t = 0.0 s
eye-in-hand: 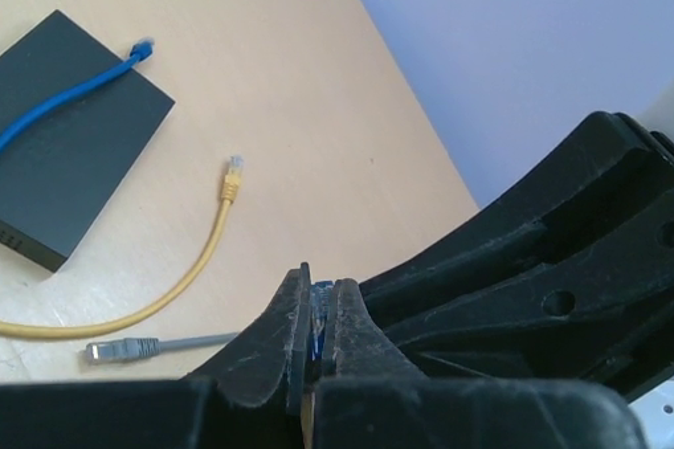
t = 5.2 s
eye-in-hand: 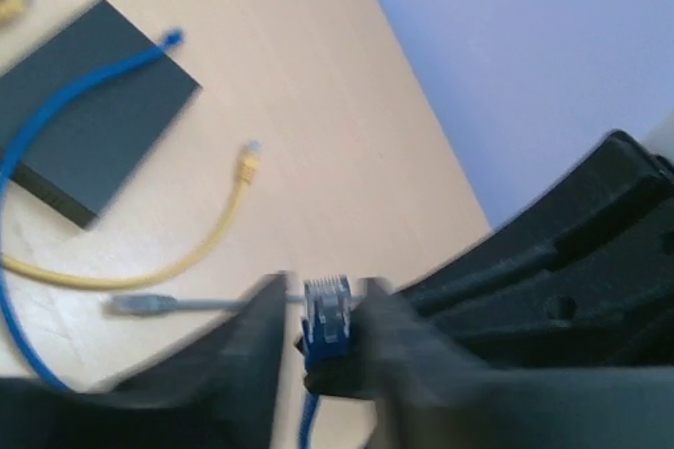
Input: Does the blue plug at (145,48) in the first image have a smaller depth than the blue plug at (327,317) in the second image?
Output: No.
